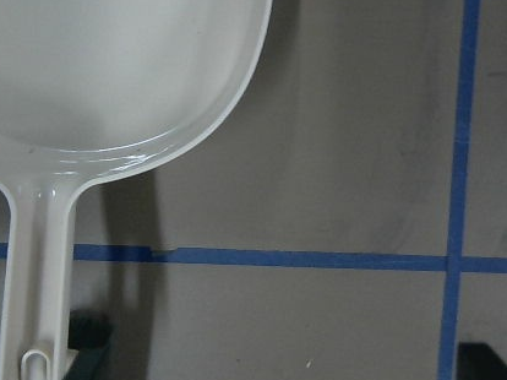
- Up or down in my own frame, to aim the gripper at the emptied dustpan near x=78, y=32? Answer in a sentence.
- For pointing at the emptied dustpan near x=78, y=32, the required vertical shift in gripper coordinates is up.
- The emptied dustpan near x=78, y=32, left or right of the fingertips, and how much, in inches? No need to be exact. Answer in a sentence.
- To be in line with the emptied dustpan near x=78, y=32, the fingertips should slide 4 in left.
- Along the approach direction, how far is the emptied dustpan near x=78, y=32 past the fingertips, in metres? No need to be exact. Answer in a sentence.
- Only counting the approach direction, the emptied dustpan near x=78, y=32 is forward of the fingertip plane by 0.19 m.
